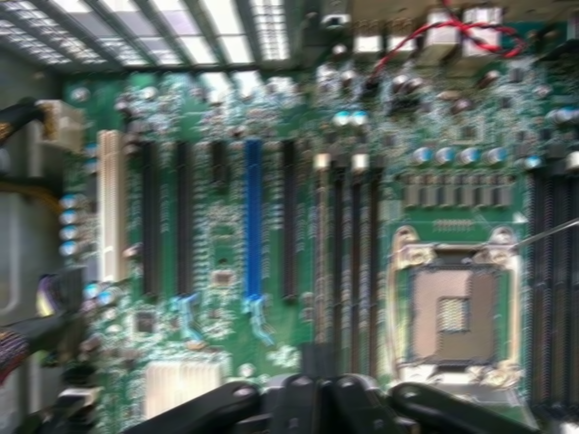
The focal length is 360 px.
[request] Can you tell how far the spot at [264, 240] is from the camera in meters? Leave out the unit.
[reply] 0.212
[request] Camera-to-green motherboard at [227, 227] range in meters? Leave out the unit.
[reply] 0.212
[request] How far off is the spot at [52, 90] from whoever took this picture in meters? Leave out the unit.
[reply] 0.210
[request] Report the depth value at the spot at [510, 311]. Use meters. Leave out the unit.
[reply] 0.205
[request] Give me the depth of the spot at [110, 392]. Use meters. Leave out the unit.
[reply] 0.216
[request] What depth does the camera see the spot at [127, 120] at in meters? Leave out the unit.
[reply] 0.212
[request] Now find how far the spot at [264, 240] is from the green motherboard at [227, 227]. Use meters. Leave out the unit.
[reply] 0.024
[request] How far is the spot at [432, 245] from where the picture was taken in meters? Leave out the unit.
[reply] 0.203
